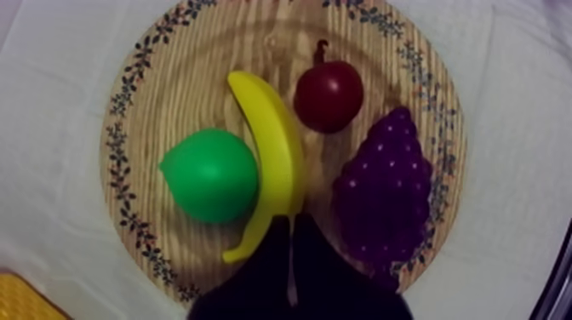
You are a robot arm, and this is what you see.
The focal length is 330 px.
Which is the closer of the two, the spot at 485,157 or the spot at 4,184? the spot at 485,157
How far from the camera would you say the spot at 15,60 is (centimeters)? approximately 30.5 centimetres
Where along the depth axis is the spot at 225,48, counting from the camera (centimeters)? approximately 28.0 centimetres
Estimate how far from the lens the spot at 258,44 is. Answer in centimeters. approximately 27.8 centimetres
What's the depth to the spot at 146,63 (centimeters)? approximately 28.0 centimetres
Tell me the distance between the camera and the spot at 58,44. Answer in centimeters. approximately 30.0 centimetres
Q: distance between the spot at 485,157 and the spot at 58,44 (centimeters)? approximately 46.8 centimetres
